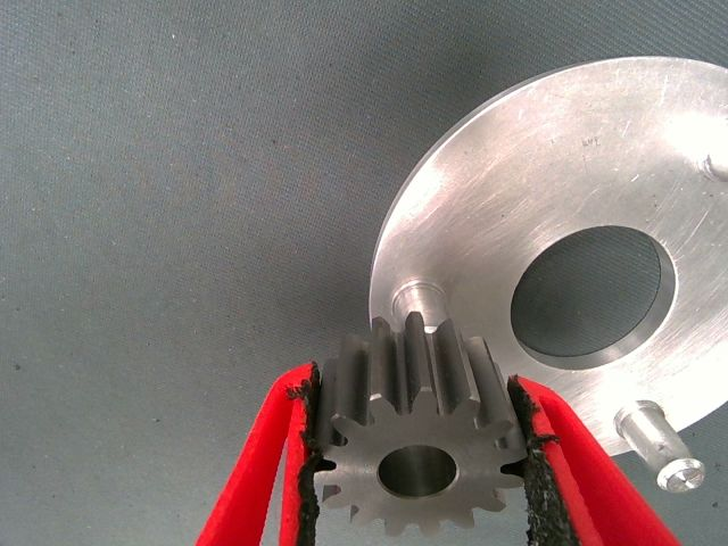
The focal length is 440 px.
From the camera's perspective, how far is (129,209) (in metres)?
0.126

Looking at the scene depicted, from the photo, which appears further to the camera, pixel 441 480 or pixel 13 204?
pixel 13 204

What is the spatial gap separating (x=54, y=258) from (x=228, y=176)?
6.1 cm

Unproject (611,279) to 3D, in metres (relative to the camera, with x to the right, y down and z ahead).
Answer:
(0.076, 0.000, 0.140)

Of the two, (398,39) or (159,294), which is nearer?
(398,39)

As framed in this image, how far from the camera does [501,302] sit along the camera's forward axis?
0.134 meters

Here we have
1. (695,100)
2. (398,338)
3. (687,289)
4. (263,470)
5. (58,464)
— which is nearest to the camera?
(263,470)

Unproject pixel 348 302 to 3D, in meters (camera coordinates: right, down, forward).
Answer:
(-0.007, 0.008, 0.140)

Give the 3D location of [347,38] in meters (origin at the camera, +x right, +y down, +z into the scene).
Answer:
(-0.006, -0.059, 0.109)

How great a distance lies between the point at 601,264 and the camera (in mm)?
138

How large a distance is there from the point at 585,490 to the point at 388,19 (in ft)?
0.356

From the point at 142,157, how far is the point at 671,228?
0.492 feet

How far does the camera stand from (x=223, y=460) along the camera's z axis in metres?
0.168

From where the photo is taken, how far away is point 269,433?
7.5 centimetres

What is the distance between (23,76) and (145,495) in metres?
0.152

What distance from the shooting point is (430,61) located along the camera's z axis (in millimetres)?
112

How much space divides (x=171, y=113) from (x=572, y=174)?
108 millimetres

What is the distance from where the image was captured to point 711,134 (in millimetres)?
115

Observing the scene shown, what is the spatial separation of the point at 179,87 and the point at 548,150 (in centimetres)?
9.7

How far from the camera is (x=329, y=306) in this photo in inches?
5.53

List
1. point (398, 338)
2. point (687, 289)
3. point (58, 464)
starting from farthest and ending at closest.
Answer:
point (58, 464) > point (687, 289) > point (398, 338)

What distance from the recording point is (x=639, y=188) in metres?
0.121
